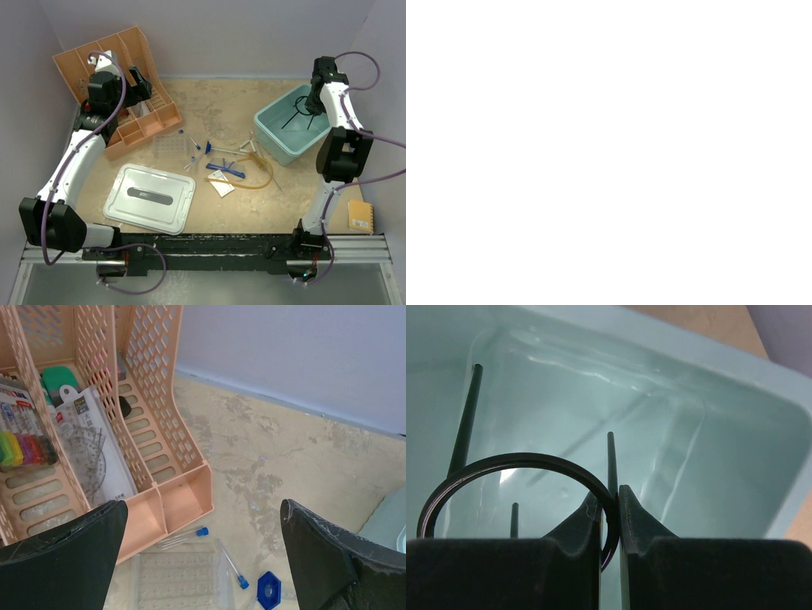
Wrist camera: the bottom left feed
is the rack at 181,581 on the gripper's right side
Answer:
no
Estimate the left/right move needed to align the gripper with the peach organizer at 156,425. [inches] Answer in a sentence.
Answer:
The lateral offset of the peach organizer at 156,425 from the gripper fingertips is 3.8 in left.
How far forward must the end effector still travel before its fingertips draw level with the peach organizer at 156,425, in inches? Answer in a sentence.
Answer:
Counting only the direction the gripper points, the peach organizer at 156,425 is ahead of the jaw tips by 10.9 in.
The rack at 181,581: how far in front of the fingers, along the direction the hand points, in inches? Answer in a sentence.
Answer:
Looking down the gripper's axis, the fingertips are behind the rack at 181,581 by 2.2 in.
